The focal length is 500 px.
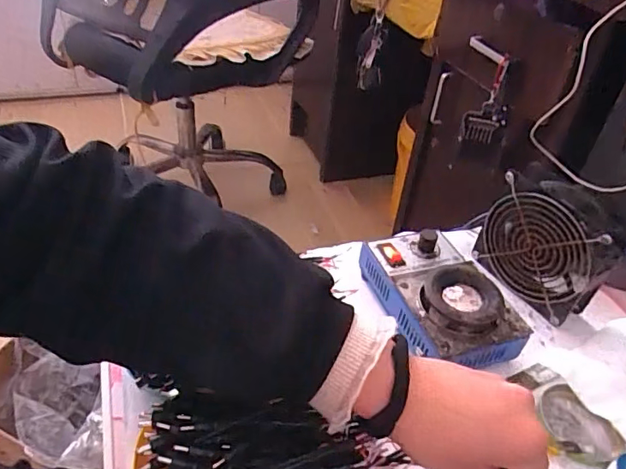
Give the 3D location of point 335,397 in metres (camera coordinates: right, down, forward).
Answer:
(0.012, 0.091, 0.281)

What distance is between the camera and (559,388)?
0.45 m

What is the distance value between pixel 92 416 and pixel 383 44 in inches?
37.26

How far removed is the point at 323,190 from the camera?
1.54m

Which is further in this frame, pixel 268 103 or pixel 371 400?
pixel 268 103

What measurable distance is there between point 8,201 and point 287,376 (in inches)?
7.40

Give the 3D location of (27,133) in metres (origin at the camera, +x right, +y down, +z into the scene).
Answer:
(-0.165, -0.059, 0.286)

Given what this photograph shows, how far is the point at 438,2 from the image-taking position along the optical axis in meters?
0.91

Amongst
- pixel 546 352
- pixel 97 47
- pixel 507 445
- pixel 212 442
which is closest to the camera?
pixel 507 445

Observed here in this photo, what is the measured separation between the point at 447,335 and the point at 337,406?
17.8cm

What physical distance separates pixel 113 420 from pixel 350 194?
1.21 m

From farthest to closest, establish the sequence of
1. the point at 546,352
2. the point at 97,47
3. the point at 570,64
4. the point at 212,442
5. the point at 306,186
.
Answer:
the point at 306,186, the point at 97,47, the point at 570,64, the point at 546,352, the point at 212,442

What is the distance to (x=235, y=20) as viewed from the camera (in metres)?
1.25

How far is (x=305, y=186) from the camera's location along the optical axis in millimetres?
1541

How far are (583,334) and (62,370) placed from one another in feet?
2.26

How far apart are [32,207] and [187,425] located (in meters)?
0.16

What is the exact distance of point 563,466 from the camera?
38.7 centimetres

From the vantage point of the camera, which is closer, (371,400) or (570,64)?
(371,400)

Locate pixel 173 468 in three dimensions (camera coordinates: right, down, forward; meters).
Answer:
(-0.083, 0.138, 0.295)

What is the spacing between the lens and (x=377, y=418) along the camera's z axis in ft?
0.94

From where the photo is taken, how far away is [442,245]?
51.7 cm

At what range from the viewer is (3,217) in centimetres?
27.2

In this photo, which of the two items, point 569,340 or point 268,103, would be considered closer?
point 569,340
